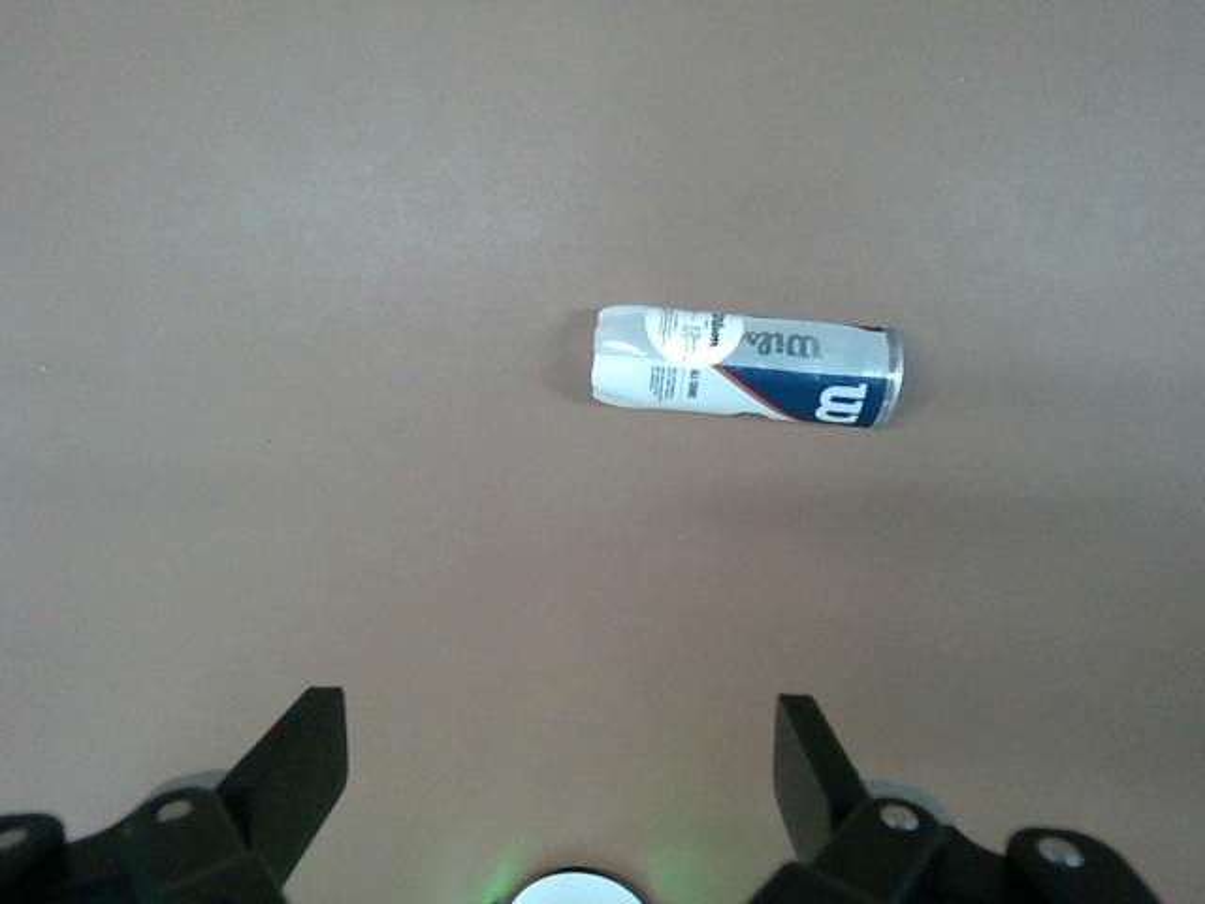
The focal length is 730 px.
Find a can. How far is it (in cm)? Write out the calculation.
Position in the image: (667, 358)
Edges: (595, 353), (901, 379)
Apparent span = √((901 − 595)² + (379 − 353)²) = 307 px
Physical span ≈ 21.4 cm
Distance from the camera = focal length × physical span ÷ apparent span = 730 × 21.4 ÷ 307 = 50.9 cm
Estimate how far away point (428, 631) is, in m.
0.649
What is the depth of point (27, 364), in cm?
61.1
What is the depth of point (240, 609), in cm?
65.4
